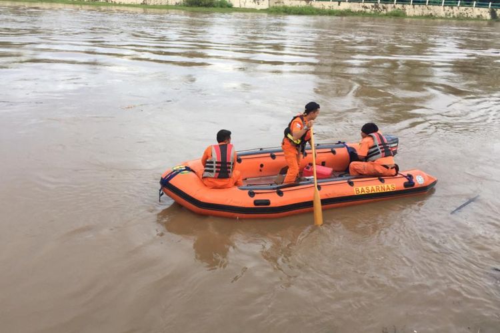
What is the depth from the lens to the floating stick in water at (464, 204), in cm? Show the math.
Opposite edges: (450, 213), (479, 195)
Physical size across the view ~ 43.0 cm
Apparent size = sqrt((479 - 450)**2 + (213 - 195)**2) = 34 px
Focal length ~ 410 px
Depth = focal length * physical size / apparent size = 410 * 43.0 / 34 = 518.5 cm
